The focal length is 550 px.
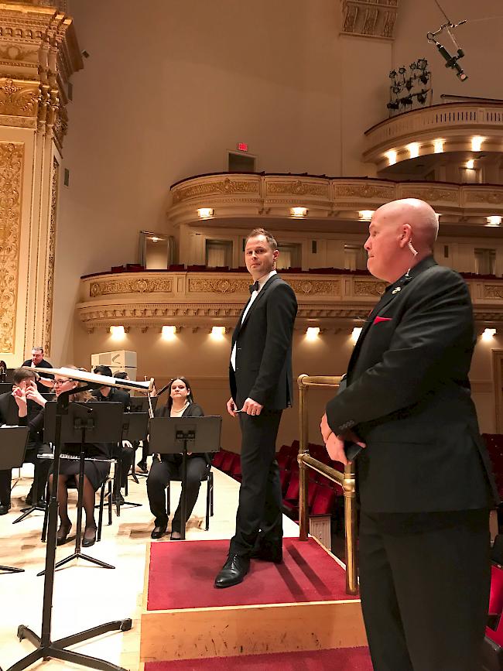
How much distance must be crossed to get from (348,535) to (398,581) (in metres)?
0.95

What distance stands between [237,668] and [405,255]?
5.32ft

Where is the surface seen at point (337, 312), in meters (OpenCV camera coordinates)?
(1.97, -0.53, 12.74)

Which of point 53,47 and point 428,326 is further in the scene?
point 53,47

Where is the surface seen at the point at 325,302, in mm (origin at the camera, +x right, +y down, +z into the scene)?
(1679, -756, 12578)

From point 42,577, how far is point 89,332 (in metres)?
10.2

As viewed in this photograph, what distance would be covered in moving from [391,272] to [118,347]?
39.0 ft

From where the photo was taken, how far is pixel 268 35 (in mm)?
15141

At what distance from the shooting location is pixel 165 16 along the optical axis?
14375mm

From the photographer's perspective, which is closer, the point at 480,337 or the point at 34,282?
the point at 34,282

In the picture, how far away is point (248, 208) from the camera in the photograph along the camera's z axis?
13.5 meters

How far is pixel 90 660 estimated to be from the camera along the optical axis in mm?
2326

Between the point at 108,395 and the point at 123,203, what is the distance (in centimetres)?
906

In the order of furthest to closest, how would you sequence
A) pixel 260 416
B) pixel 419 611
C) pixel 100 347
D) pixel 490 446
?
pixel 100 347, pixel 490 446, pixel 260 416, pixel 419 611

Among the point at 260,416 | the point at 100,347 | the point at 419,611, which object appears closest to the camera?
the point at 419,611

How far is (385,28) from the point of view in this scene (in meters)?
15.6

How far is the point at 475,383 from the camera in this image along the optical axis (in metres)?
13.7

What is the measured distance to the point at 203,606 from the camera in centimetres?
214

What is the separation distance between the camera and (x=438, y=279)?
1.34 m

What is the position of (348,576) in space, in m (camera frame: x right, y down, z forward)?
(0.40, 1.00, 2.30)

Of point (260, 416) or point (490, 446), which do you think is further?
point (490, 446)

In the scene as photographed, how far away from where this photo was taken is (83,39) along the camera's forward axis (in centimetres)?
1362

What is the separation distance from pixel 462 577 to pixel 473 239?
1558cm
